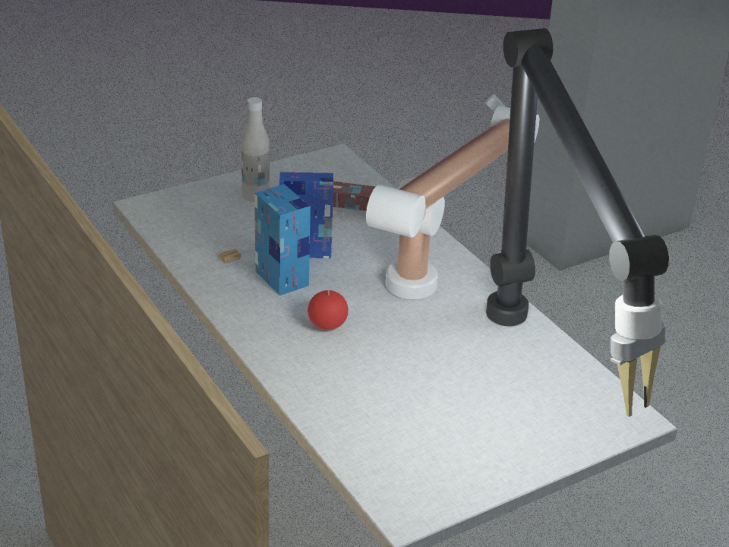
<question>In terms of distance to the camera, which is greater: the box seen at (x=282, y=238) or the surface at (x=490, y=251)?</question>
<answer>The surface at (x=490, y=251)</answer>
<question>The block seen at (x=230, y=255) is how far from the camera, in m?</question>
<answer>2.53 metres</answer>
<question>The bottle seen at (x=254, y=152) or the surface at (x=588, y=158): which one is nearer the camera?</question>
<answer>The surface at (x=588, y=158)</answer>
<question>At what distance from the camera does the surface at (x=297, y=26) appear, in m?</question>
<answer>5.71 metres</answer>
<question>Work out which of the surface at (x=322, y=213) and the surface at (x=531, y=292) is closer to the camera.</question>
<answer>The surface at (x=322, y=213)</answer>
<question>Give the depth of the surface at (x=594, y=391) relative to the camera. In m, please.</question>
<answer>2.24 metres</answer>
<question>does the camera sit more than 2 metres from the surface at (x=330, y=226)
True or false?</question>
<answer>True</answer>
